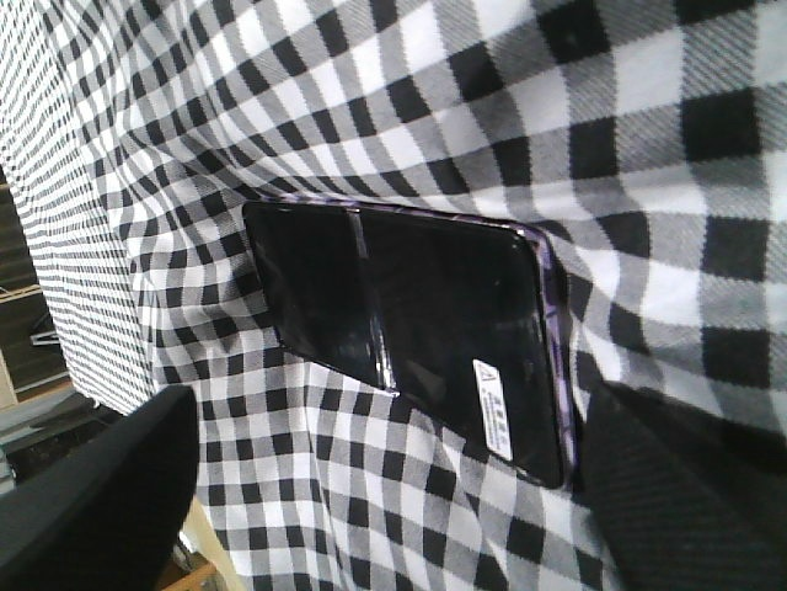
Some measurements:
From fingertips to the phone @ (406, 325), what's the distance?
7.2 centimetres.
